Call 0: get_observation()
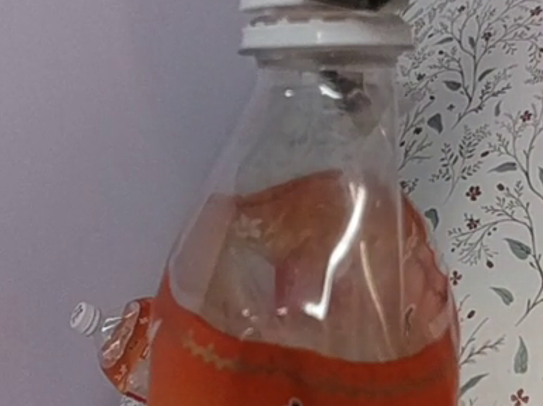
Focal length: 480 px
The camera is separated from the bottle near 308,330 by 5.9 cm.
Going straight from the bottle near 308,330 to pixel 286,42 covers 4.2 cm.
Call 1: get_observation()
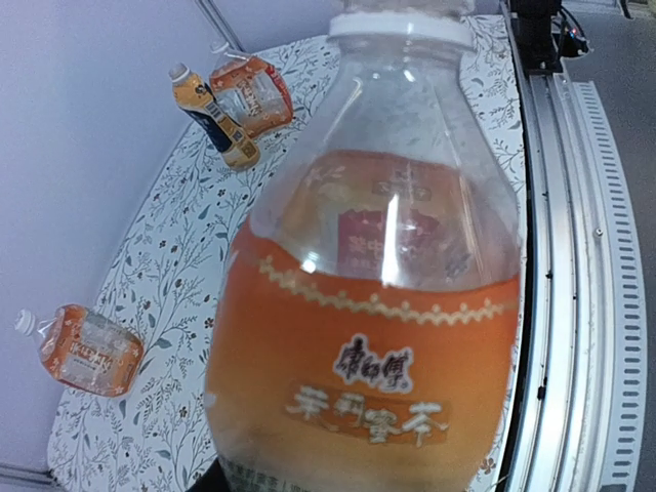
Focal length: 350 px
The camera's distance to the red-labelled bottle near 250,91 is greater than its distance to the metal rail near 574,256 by 24.1 cm.
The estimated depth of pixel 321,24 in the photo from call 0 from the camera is 6.8 cm.
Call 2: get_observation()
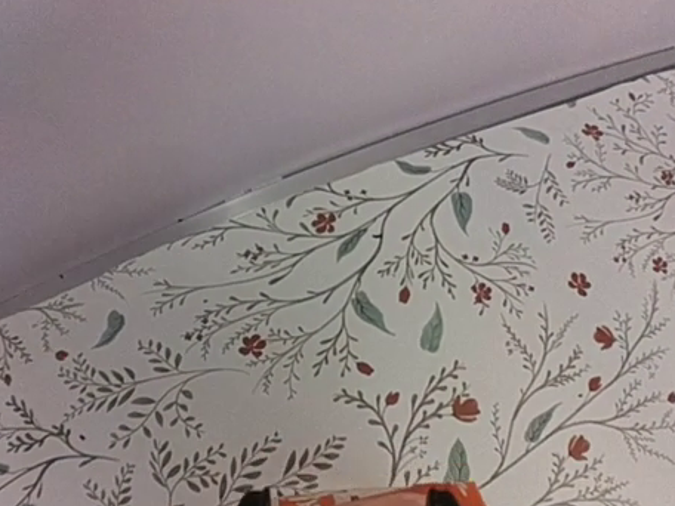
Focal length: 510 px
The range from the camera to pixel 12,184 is 24.2 cm.
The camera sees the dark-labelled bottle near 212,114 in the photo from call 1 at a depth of 47.7 cm.
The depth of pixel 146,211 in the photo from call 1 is 66.0 cm.
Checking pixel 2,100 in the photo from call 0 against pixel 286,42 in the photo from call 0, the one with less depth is pixel 286,42 in the photo from call 0.
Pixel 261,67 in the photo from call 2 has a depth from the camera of 26.7 cm.
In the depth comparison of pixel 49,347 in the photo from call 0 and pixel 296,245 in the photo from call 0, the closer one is pixel 296,245 in the photo from call 0.
